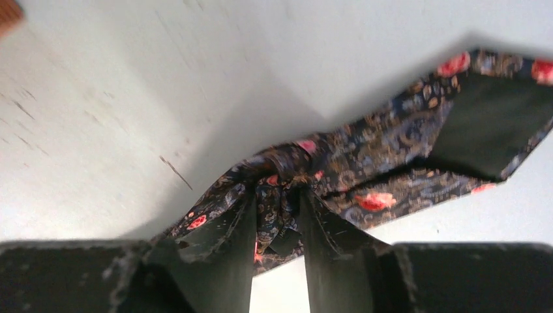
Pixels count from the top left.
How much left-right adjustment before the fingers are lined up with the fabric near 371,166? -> Right: 43 millimeters
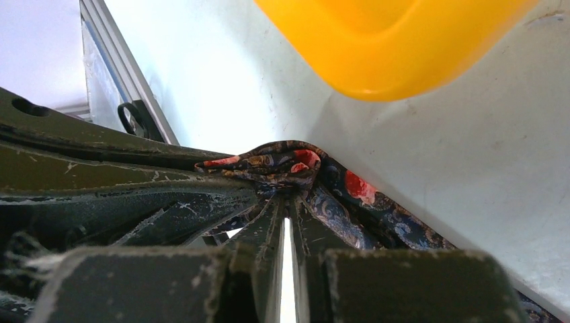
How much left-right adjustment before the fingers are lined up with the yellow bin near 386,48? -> Right: 17 millimeters
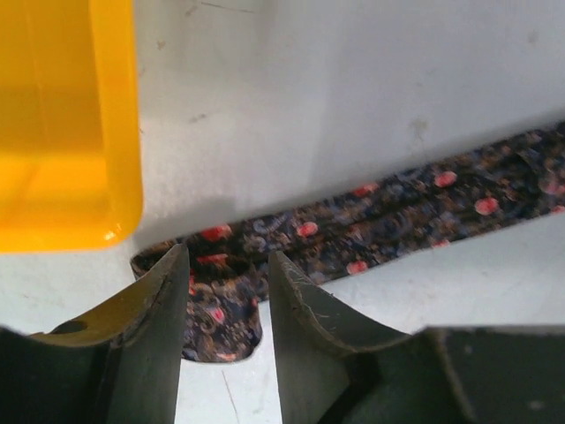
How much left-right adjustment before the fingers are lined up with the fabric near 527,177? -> Right: 181 millimeters
